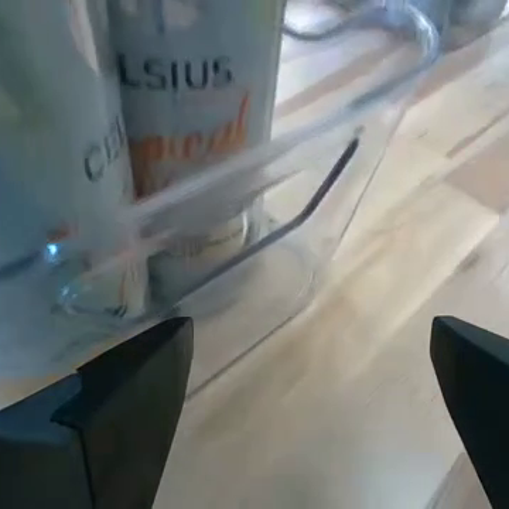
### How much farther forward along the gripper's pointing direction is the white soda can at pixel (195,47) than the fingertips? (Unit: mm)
Close to 21 mm.

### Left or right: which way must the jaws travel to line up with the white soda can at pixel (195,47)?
Going by the photo, left.

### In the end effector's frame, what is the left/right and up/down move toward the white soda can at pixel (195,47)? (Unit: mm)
Shift 29 mm left and 65 mm up.

